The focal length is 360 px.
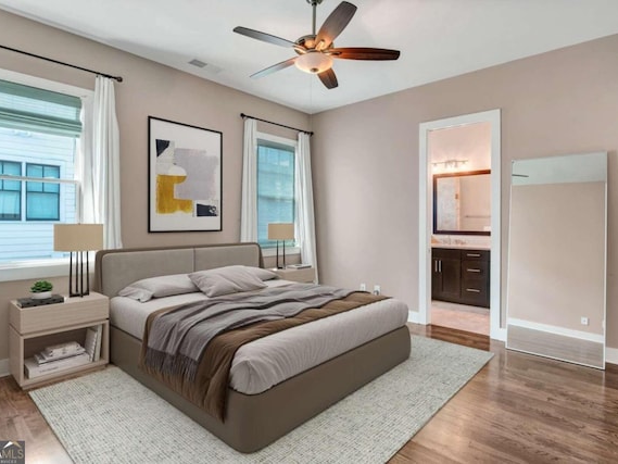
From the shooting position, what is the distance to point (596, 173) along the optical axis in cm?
354

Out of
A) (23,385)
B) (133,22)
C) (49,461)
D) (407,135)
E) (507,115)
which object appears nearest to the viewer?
(49,461)

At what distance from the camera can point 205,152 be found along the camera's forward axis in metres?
4.51

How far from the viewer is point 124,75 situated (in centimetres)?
380

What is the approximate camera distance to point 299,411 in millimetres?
2302

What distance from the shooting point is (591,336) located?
11.5ft

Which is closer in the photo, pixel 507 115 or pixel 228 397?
pixel 228 397

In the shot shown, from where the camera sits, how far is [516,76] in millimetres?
4040

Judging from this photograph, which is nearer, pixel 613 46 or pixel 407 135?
pixel 613 46

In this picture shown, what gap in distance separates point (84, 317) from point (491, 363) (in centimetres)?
371

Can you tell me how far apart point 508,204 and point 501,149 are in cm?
64

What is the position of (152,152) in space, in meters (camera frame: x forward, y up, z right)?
(4.02, 0.89, -1.76)

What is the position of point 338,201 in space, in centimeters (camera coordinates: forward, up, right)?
(575, 48, 47)

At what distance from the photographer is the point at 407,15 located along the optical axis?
315 cm

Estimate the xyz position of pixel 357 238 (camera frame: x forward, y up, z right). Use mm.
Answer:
(5521, -100, 746)

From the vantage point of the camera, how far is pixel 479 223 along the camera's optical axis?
238 inches

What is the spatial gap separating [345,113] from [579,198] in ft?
10.7

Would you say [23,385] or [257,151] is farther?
[257,151]

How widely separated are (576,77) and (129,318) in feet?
16.0

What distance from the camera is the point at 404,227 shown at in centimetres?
499

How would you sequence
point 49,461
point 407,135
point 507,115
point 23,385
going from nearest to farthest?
point 49,461
point 23,385
point 507,115
point 407,135

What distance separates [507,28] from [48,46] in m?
4.25

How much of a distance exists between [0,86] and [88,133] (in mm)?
721
